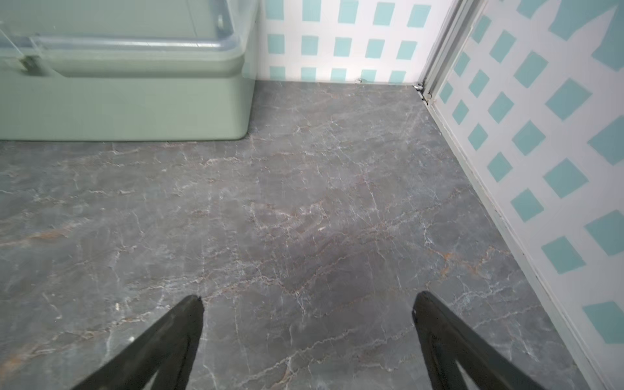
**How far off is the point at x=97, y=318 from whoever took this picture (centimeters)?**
17.3

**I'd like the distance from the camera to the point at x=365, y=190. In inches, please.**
10.4

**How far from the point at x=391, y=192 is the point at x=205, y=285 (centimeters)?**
21.9

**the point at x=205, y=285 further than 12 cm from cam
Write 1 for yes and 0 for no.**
1

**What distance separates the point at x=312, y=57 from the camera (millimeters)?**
412

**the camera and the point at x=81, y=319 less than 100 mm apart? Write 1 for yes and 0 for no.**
0

